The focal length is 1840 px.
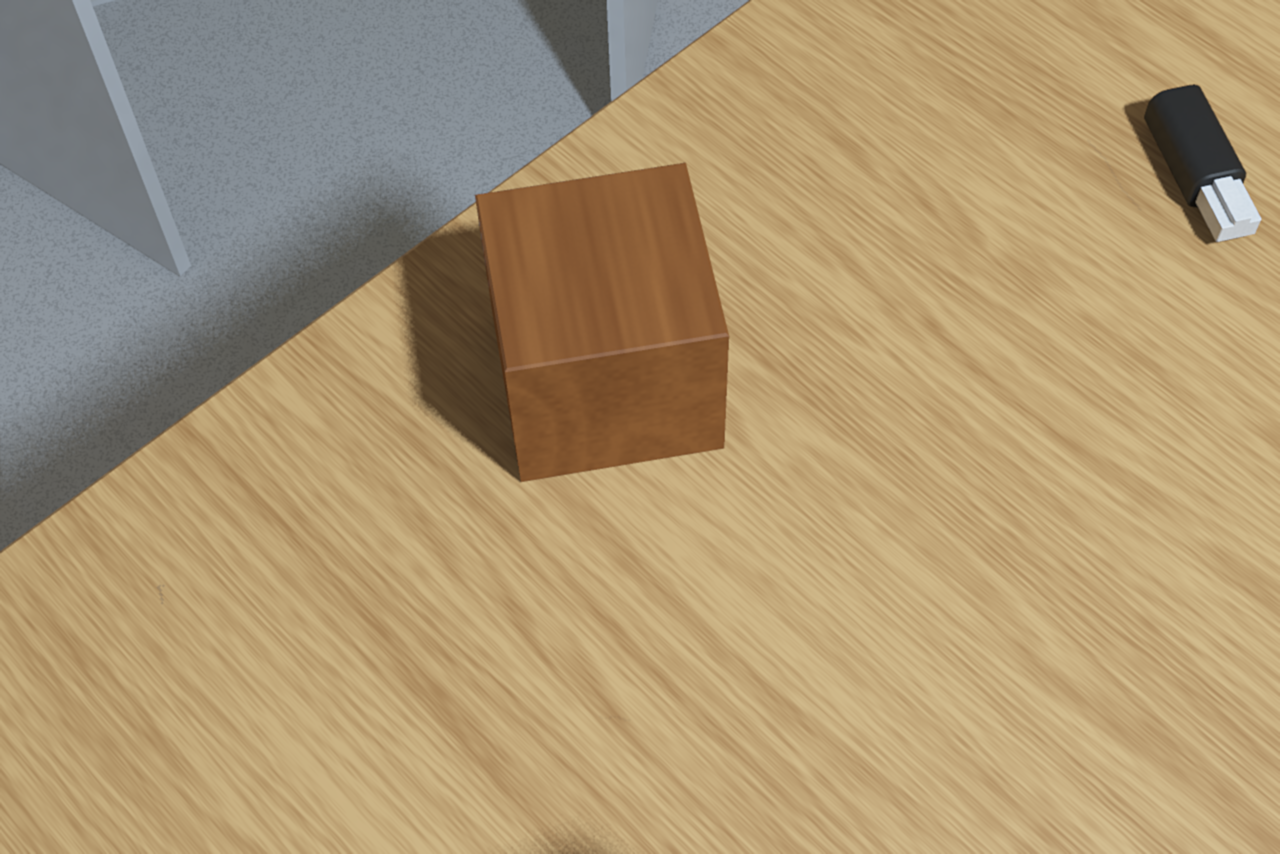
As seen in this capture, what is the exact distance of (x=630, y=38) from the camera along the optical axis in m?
1.62

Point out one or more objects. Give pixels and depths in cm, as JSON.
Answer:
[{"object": "block", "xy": [605, 320], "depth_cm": 44.5}]

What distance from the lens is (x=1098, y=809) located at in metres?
0.44

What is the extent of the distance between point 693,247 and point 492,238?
1.97 inches

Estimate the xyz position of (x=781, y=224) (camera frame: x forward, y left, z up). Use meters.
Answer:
(0.527, -0.040, 0.058)

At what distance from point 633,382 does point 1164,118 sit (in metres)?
0.19

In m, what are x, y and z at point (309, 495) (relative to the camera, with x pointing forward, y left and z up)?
(0.484, 0.087, -0.018)

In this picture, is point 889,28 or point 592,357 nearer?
point 592,357

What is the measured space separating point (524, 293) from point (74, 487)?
1.17 meters

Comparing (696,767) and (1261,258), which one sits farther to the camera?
(1261,258)

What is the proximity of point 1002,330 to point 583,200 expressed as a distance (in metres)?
0.13

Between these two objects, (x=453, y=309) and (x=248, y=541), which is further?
(x=453, y=309)

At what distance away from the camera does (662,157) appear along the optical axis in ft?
1.77

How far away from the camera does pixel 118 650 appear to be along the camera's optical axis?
462 millimetres

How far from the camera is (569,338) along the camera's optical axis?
0.44 meters

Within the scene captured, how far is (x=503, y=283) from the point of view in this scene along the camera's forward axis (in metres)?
0.45

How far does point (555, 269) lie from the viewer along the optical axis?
45.3 centimetres

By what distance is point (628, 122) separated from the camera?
0.55m
